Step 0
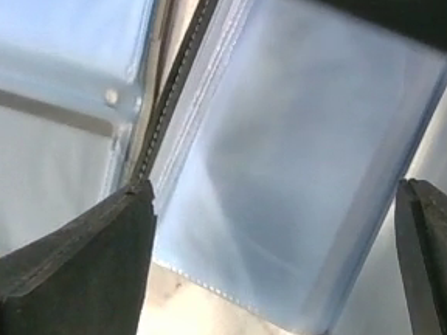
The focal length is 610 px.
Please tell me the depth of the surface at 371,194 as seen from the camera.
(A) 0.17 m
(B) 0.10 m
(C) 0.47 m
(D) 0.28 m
A
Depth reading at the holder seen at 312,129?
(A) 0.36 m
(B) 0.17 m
B
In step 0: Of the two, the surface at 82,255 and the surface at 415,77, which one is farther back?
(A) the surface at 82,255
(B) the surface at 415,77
B
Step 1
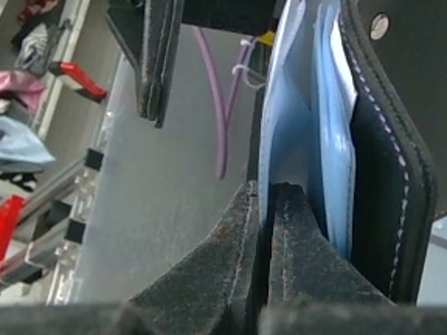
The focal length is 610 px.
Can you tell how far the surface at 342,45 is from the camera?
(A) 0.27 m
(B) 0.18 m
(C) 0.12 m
C
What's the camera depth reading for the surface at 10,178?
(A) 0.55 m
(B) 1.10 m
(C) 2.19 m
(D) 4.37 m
C
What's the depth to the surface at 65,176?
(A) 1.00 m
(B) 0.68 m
A
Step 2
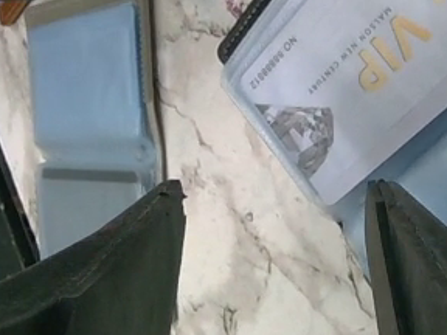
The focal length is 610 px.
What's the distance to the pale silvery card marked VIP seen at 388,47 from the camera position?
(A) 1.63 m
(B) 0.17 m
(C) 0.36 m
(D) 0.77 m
B
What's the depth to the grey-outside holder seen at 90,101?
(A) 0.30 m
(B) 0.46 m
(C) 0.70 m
A
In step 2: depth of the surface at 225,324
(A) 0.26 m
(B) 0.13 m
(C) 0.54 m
A
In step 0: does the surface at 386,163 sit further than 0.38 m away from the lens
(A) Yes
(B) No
B
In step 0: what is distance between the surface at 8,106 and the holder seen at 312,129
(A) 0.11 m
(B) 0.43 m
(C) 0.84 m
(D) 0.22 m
A
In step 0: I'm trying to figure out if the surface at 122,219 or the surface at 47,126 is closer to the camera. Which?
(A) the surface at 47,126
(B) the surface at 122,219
B
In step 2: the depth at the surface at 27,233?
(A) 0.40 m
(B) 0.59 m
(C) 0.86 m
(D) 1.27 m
A
